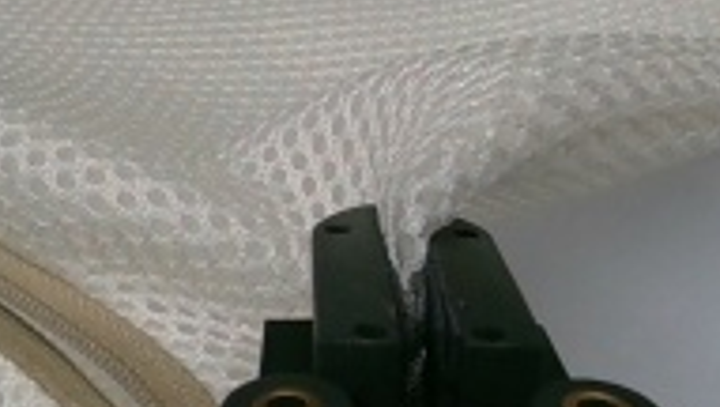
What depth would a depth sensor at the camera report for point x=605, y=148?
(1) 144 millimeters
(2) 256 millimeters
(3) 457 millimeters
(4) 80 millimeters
(1)
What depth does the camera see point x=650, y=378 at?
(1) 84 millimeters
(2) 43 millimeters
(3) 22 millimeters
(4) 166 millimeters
(4)
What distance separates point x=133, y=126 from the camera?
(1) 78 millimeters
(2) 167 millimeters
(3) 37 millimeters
(2)
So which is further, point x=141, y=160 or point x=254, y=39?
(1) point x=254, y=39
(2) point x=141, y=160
(1)
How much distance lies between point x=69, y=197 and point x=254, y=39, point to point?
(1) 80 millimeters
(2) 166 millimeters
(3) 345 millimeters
(1)
